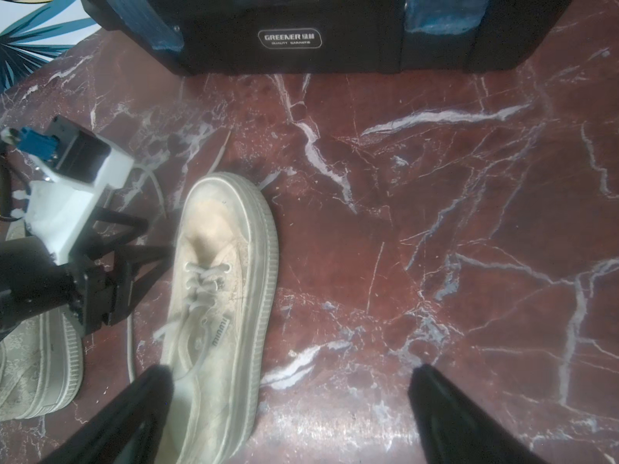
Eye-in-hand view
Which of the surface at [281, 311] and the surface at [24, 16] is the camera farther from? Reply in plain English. The surface at [24, 16], I'd say.
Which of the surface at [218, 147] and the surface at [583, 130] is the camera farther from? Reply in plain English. The surface at [218, 147], I'd say.
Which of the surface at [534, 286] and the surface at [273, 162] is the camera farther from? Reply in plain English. The surface at [273, 162], I'd say.
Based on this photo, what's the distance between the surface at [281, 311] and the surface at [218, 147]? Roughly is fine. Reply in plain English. Close to 0.20 m.
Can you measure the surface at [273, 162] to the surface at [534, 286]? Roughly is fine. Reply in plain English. About 0.25 m apart.
